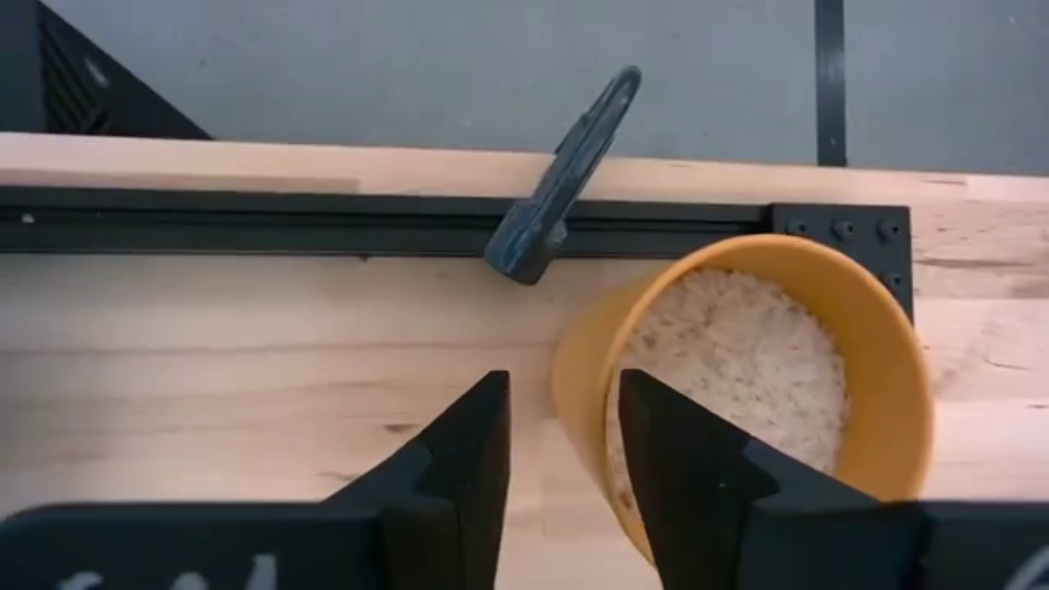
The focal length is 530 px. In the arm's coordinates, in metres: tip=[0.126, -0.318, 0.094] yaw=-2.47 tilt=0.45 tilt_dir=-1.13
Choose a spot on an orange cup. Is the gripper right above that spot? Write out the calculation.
Orange cup: pixel (738, 394)
Going straight down, the gripper lands at: (517, 365)
Offset right in the image ≈ 0.047 m
Offset up in the image ≈ -0.003 m
Image right, in the arm's axes = (cos(yaw), sin(yaw)) = (cos(-2.47), sin(-2.47)) = (-0.783, -0.622)
Image up, in the arm's axes = (-sin(yaw), cos(yaw)) = (0.622, -0.783)
Move = offset right × image right + offset up × image up = 0.047 × (-0.783, -0.622) + (-0.003) × (0.622, -0.783) = (-0.039, -0.027) m
New position = tip + move = (0.126, -0.318) + (-0.039, -0.027) = (0.087, -0.345) m
Length of the move = √((-0.039)² + (-0.027)²) = 0.047 m
Lined up (within 0.02 m)? 0.047 ≥ 0.02, so no
